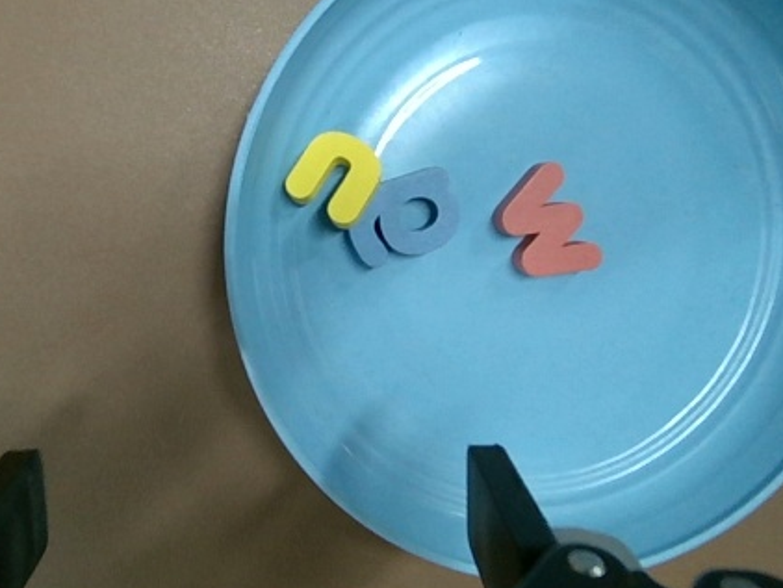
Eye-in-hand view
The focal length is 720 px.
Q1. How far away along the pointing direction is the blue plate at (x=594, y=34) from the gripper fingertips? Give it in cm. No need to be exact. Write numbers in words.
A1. seven centimetres

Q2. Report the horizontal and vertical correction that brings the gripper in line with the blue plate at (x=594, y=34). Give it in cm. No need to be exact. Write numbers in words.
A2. ten centimetres right and ten centimetres up

